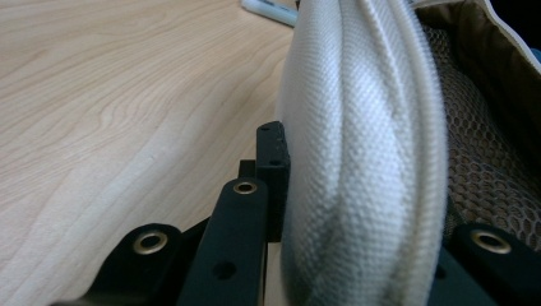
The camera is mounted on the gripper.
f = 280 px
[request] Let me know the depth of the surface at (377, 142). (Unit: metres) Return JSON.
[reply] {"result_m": 0.07}
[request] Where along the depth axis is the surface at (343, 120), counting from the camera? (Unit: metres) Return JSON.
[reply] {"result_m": 0.07}
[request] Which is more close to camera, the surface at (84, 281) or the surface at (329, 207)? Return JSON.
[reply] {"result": "surface at (329, 207)"}
